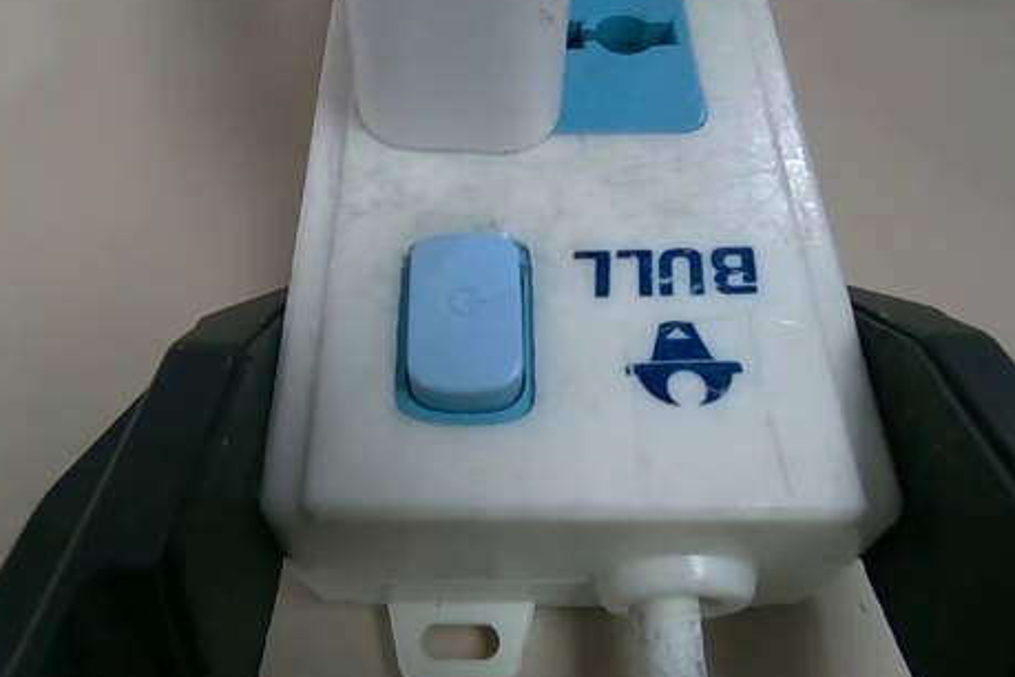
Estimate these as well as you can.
What gripper opening do I need for the blue switch located at (465, 350)? -> Around 1.1 cm.
Find the depth of the blue switch located at (465, 350). -> Around 8.2 cm.
